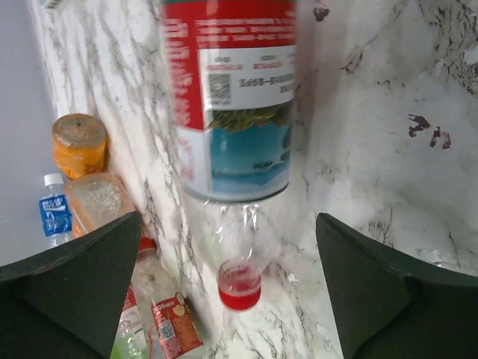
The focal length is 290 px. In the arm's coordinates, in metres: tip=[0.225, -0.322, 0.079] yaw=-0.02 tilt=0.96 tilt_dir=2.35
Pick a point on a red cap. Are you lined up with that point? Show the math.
Red cap: pixel (146, 243)
Going straight down, the gripper lands at: (301, 193)
Error right in the image ≈ -0.206 m
Error up in the image ≈ -0.105 m
Image right, in the arm's axes = (cos(yaw), sin(yaw)) = (cos(-0.02), sin(-0.02)) = (1.000, -0.020)
Image up, in the arm's axes = (-sin(yaw), cos(yaw)) = (0.020, 1.000)
Move = error right × image right + error up × image up = -0.206 × (1.000, -0.020) + (-0.105) × (0.020, 1.000) = (-0.208, -0.101) m
Target = tip + move = (0.225, -0.322) + (-0.208, -0.101) = (0.017, -0.423) m
Length of the move = √((-0.208)² + (-0.101)²) = 0.231 m
Lined up (within 0.02 m)? 0.231 ≥ 0.02, so no
